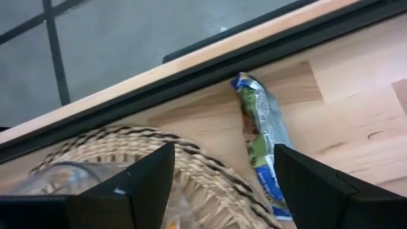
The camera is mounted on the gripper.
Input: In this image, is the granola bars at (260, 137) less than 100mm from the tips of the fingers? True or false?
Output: True
